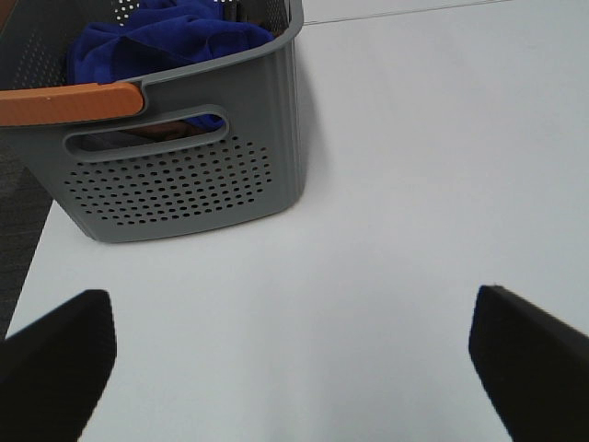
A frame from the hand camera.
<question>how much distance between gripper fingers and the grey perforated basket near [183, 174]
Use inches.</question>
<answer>11.0 inches</answer>
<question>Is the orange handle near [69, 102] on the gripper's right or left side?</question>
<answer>Left</answer>
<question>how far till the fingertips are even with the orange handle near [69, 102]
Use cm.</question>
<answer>20.4 centimetres</answer>
